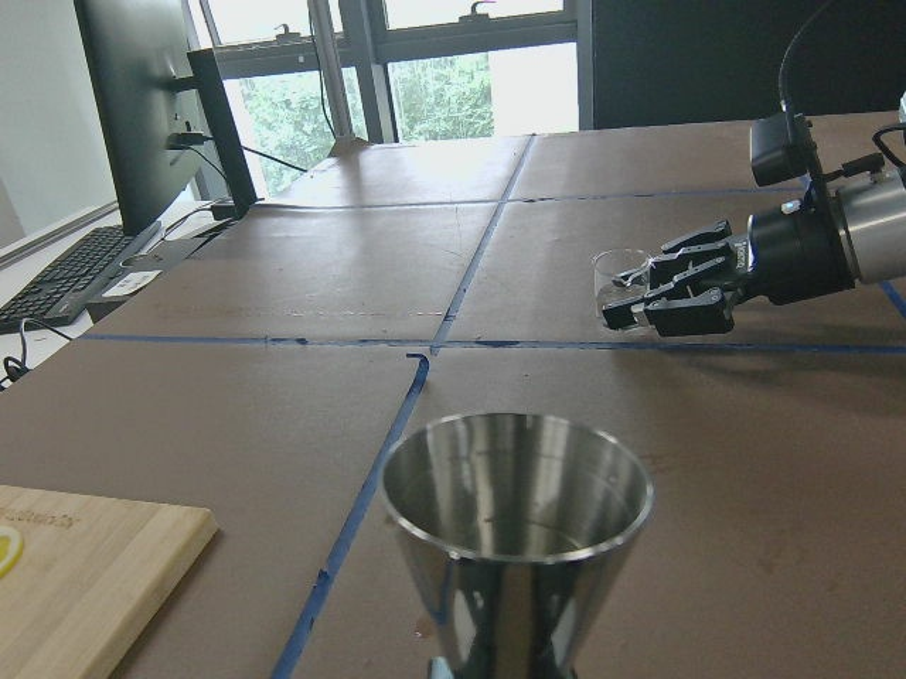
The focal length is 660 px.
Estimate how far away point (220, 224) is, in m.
1.16
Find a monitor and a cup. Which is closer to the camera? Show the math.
Monitor: at (133, 38), depth: about 88.6 cm
Cup: at (617, 283), depth: about 55.6 cm
Depths: 55.6 < 88.6
Closer to the camera: cup
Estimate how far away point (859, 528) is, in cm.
36.6
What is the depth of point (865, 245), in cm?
43.3
